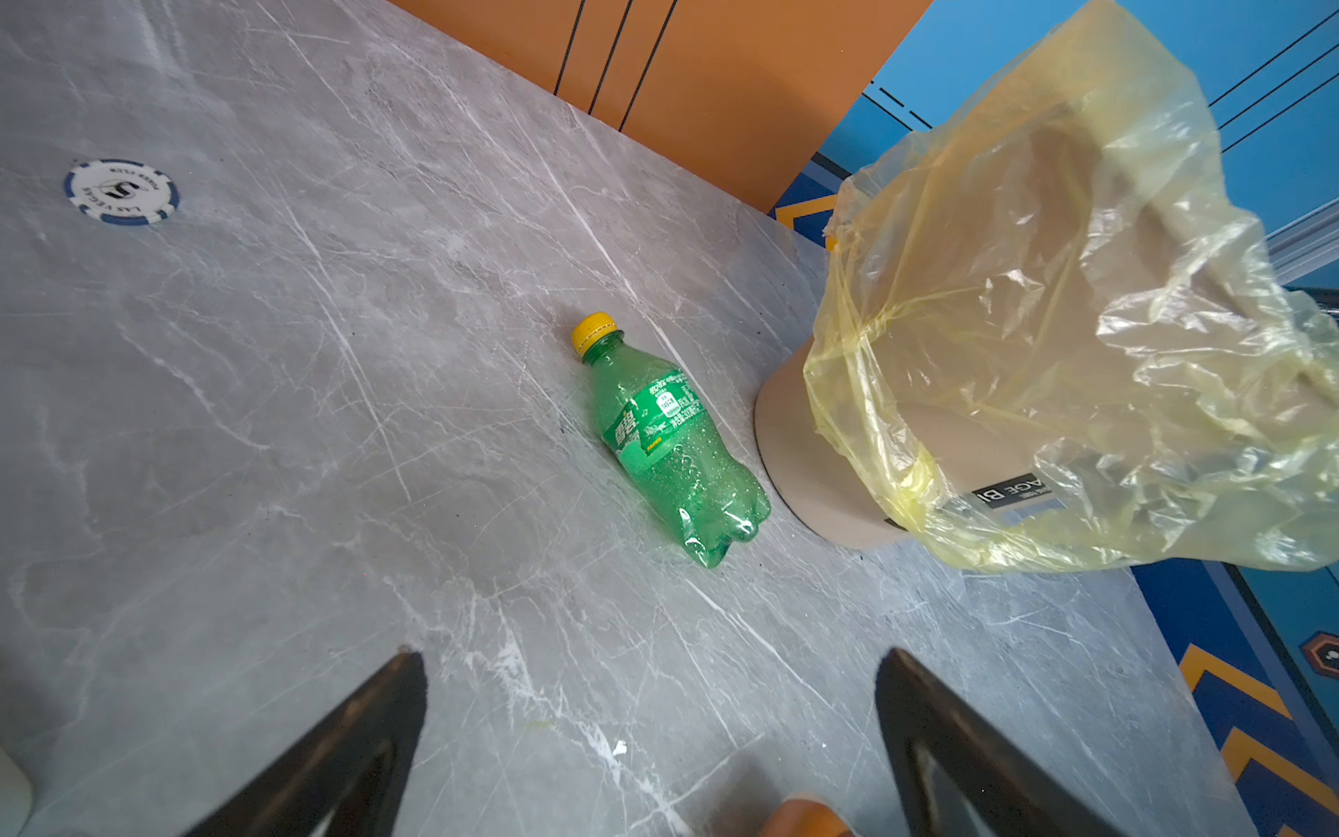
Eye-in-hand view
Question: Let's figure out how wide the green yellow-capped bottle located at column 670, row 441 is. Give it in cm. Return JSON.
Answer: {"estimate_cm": 6.0}

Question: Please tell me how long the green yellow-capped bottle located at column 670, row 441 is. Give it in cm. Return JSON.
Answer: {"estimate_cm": 15.6}

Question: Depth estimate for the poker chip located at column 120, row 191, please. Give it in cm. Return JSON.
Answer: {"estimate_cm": 24.0}

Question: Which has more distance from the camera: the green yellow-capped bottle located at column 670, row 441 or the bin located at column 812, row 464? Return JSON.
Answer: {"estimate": "bin"}

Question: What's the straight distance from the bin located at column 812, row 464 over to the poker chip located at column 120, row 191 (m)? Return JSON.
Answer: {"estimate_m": 0.417}

